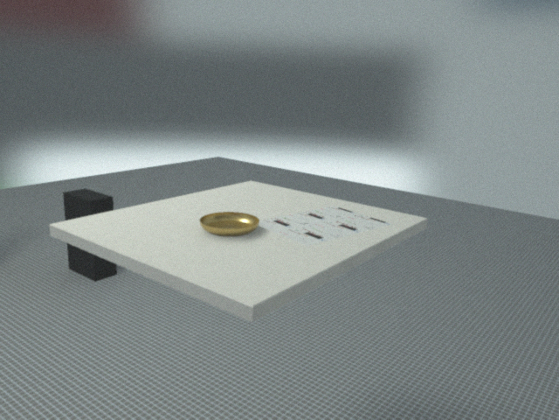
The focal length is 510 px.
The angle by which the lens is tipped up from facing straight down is 75°.
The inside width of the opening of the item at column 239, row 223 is 5.4 inches.
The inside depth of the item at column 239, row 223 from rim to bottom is 0.7 inches.
